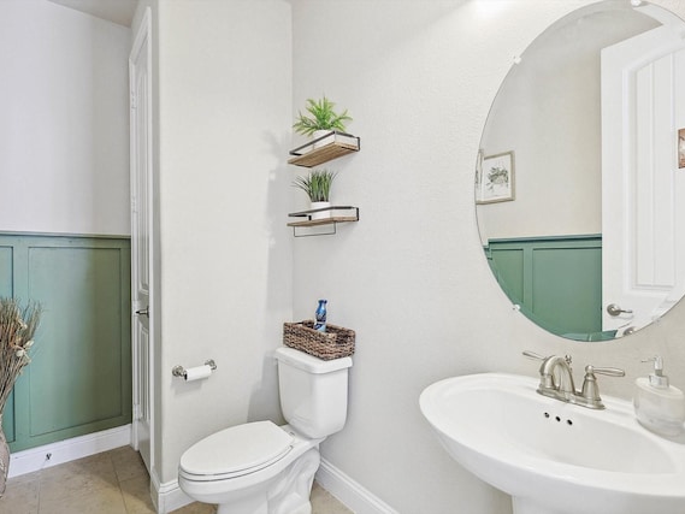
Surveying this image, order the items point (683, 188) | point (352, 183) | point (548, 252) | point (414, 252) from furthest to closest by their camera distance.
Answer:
1. point (352, 183)
2. point (414, 252)
3. point (548, 252)
4. point (683, 188)

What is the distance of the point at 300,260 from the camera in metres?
2.12

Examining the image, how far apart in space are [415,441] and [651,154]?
1.21 m

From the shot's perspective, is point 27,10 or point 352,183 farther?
point 27,10

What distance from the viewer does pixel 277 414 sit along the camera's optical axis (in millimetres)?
2108

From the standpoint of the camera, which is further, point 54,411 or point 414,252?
point 54,411

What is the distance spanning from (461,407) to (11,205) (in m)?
2.46

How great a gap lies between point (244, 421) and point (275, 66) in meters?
1.93

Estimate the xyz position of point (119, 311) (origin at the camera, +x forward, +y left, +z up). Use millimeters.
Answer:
(2365, 1392, -339)

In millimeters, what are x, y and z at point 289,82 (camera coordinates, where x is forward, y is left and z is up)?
(2167, 304, 999)

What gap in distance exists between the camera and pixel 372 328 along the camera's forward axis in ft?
5.53

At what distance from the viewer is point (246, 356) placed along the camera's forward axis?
6.51 feet

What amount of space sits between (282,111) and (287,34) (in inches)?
17.6

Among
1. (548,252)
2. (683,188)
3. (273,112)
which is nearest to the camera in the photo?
(683,188)

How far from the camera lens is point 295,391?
175 cm

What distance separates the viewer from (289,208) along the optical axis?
2.17 metres

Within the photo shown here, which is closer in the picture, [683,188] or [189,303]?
[683,188]

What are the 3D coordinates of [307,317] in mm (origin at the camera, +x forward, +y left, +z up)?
(2063, 191, -328)

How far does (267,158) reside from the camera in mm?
2079

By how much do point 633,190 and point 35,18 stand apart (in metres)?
2.97

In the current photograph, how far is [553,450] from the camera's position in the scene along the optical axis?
3.27ft

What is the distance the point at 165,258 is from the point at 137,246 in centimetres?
64

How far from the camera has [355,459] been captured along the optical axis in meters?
1.76
